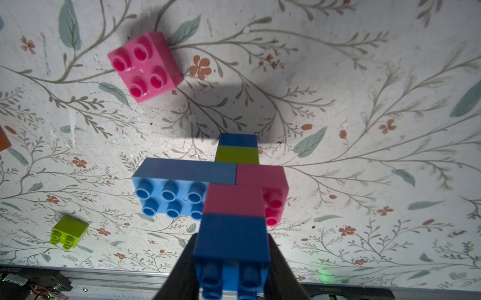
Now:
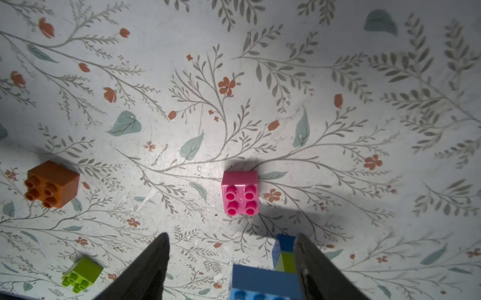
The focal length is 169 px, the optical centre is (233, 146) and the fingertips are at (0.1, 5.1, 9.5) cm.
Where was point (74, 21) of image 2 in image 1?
out of view
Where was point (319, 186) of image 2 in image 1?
[255, 25]
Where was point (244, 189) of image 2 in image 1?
[132, 46]
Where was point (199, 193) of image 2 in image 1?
[117, 99]
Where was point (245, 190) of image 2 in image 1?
[132, 47]
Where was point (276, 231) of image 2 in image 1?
[229, 125]
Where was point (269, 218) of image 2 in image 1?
[213, 107]
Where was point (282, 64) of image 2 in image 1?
out of view
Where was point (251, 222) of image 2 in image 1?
[195, 121]
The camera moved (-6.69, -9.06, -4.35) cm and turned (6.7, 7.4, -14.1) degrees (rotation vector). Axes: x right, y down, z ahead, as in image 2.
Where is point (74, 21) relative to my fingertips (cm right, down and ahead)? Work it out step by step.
Same point in image 1: out of view, so can't triangulate
Estimated depth ≈ 11.9 cm
Right of the camera ≈ -11.3 cm
Down from the camera ≈ -8.3 cm
From the fingertips = (right, down, depth) - fingertips = (-11.3, -8.3, 11.9) - (0.1, 5.1, 9.5) = (-11.4, -13.4, 2.4) cm
Would closing now pinch that exact spot? no
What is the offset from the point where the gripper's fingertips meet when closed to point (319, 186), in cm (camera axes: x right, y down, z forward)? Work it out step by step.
Same point in image 1: (255, 25)
Lens distortion: small
With the camera's turn undone = (255, 25) rotated by (-6.7, -7.4, 14.1) degrees = (256, 60)
Shift in y = 60 - 186 = -126 px
Pixels from centre = 60 - 146 = -86 px
Depth = (focal length × move down - pixels from centre × move ahead) / shift = (169 × (-9.06) - (-86) × (-4.35)) / (-126) = (-1531.14 - 374.1) / (-126) = -1905.24 / (-126) = 15.1 cm
Right of the camera ≈ 7.8 cm
Down from the camera ≈ 3.4 cm
From the fingertips = (right, down, depth) - fingertips = (7.8, 3.4, 15.1) - (0.1, 5.1, 9.5) = (7.7, -1.7, 5.6) cm
Would closing now pinch that exact spot? no
